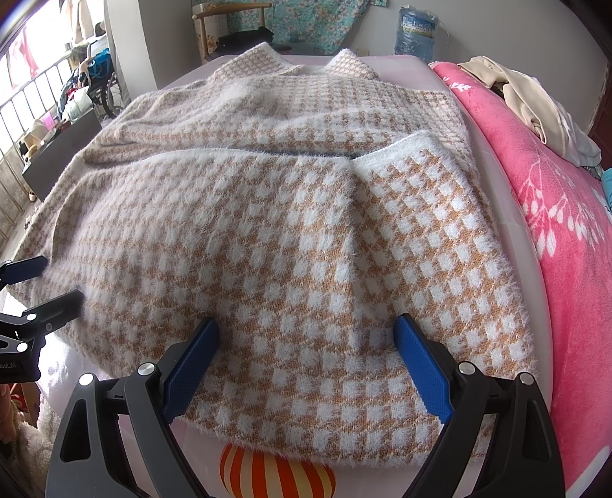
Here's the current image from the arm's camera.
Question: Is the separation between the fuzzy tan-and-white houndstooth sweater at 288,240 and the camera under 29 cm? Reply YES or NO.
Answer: YES.

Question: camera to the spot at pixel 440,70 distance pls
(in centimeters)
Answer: 39.9 cm.

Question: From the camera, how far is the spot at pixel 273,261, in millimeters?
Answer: 118 mm.

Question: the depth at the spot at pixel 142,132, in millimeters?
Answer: 176 mm.

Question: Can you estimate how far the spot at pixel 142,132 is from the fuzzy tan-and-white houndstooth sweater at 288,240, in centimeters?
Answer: 19.4 cm.

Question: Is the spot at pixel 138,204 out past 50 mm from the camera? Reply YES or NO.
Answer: YES.

